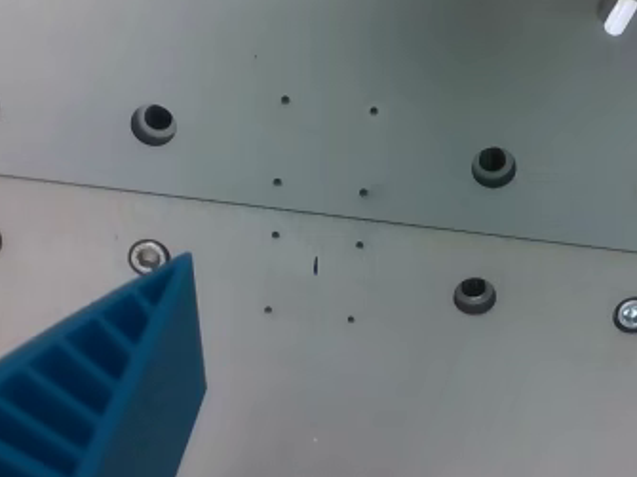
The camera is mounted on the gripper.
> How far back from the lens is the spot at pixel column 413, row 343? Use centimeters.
41.8 cm, roughly.
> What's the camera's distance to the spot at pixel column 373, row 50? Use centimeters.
Around 37.0 cm.
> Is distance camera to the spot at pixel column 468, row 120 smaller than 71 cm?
Yes.
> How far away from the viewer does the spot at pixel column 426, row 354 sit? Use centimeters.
The camera is 42.0 cm from the spot at pixel column 426, row 354.
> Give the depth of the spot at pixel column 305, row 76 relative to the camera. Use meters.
Roughly 0.376 m from the viewpoint.
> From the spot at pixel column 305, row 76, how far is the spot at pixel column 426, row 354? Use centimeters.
11.4 cm or so.
